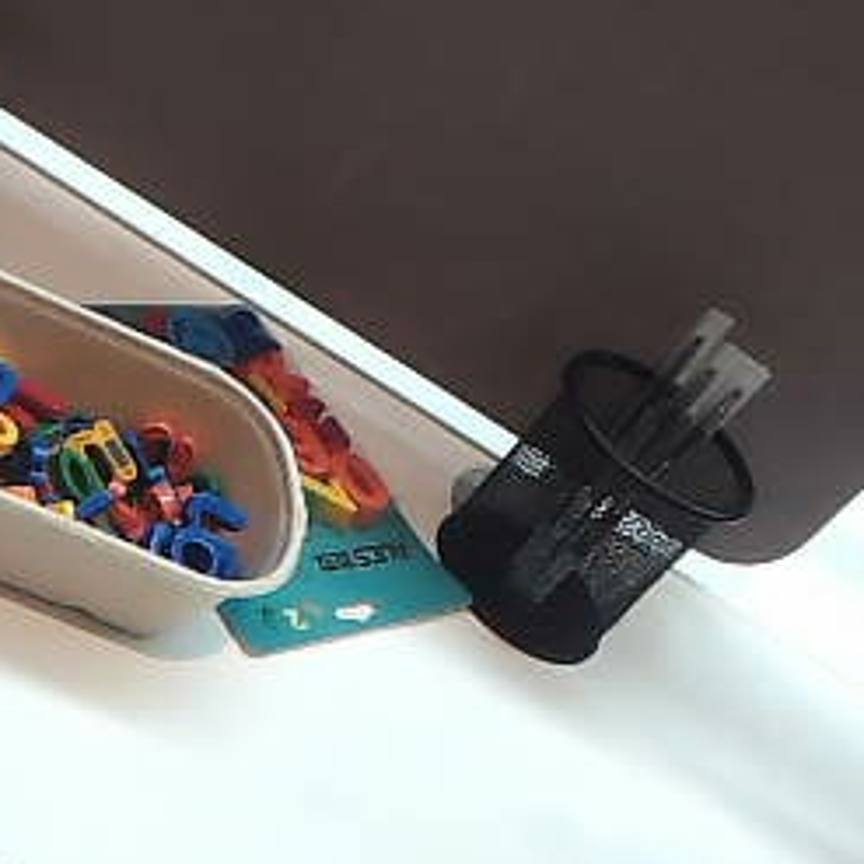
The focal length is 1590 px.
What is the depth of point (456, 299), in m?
0.70
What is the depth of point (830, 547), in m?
0.87
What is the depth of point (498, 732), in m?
0.60
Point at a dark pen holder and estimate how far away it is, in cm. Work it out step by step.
Location: (578, 522)
Endpoints: (491, 629), (654, 441)
Span in the image = √((654 − 491)² + (629 − 441)²) = 249 px
Actual span ≈ 10.1 cm
Depth = focal length × actual span ÷ span in the image = 1590 × 10.1 ÷ 249 = 64.5 cm
